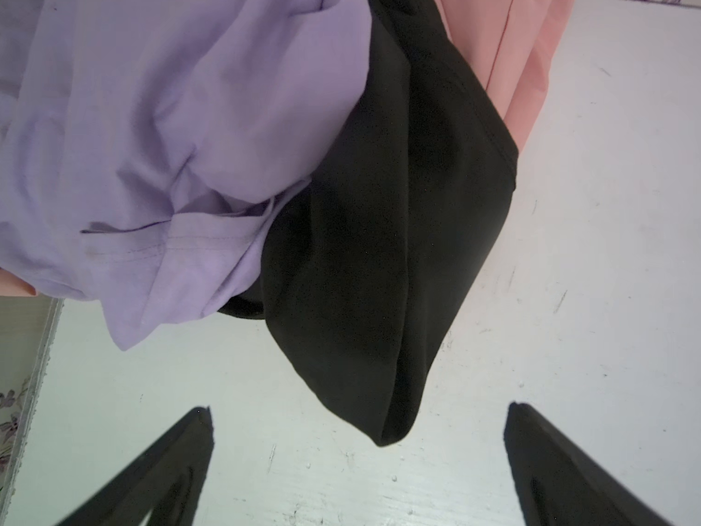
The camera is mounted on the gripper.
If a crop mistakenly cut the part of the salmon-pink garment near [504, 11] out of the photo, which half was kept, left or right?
Left
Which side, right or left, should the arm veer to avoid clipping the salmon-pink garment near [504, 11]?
Left
